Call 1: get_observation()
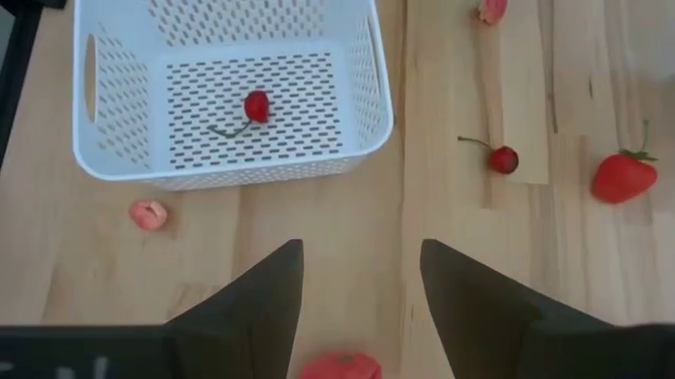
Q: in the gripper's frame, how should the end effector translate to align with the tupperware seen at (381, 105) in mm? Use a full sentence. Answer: To point right at the tupperware seen at (381, 105), I need to shift 20 millimeters right and 29 millimeters up.
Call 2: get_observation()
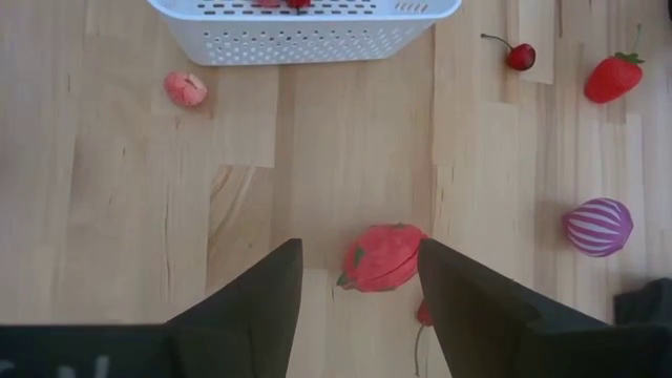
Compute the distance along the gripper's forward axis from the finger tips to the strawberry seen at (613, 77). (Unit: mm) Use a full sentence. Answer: The axial distance from the jaws to the strawberry seen at (613, 77) is 251 millimeters.
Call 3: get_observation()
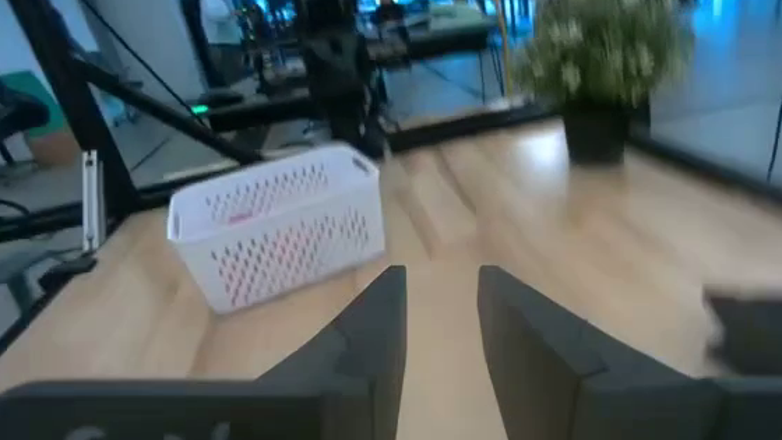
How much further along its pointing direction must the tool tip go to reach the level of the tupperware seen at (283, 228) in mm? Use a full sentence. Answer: Depth-wise, along the approach, the tupperware seen at (283, 228) lies in front of the fingers by 265 millimeters.
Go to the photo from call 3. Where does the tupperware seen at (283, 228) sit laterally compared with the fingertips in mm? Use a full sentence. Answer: Lining my fingers up with the tupperware seen at (283, 228) takes a sideways move of 119 millimeters left.
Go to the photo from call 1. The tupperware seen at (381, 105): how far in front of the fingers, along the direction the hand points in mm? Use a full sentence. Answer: For the fingertips to be even with the tupperware seen at (381, 105), the arm must advance 141 millimeters.
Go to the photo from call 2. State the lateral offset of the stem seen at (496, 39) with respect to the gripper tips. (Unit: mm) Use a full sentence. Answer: The horizontal offset in the image from the tool tip to the stem seen at (496, 39) is 146 millimeters right.
